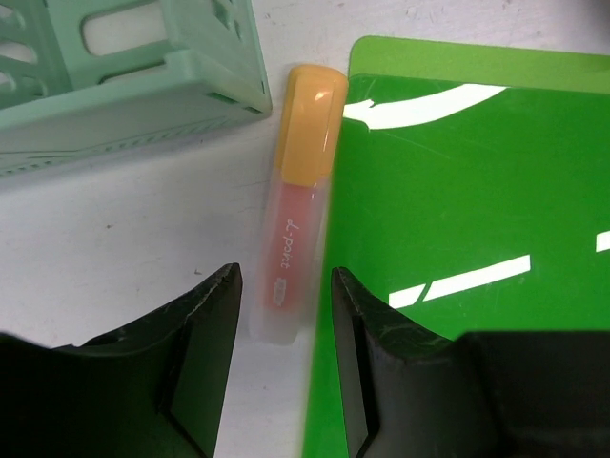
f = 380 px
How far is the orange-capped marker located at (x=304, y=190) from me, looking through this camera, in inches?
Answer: ~6 inches
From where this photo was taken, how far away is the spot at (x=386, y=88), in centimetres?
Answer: ~15 centimetres
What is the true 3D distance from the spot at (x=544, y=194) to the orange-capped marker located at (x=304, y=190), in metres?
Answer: ~0.10 metres
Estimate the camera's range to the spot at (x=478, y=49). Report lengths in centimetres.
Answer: ~14 centimetres
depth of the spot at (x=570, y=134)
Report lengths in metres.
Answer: ~0.15 metres
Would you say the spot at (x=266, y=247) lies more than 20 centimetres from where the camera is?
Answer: no
